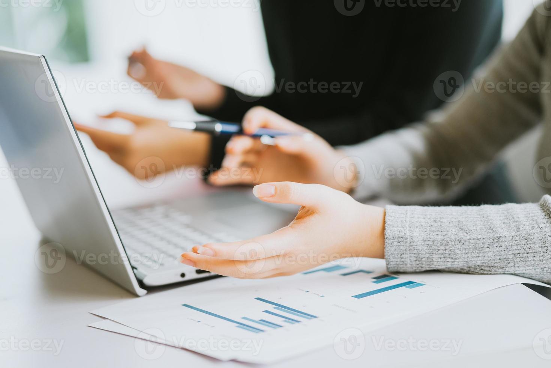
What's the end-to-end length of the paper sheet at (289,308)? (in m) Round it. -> 0.28
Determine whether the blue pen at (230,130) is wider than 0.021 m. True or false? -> False
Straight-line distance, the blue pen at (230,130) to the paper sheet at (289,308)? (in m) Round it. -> 0.22
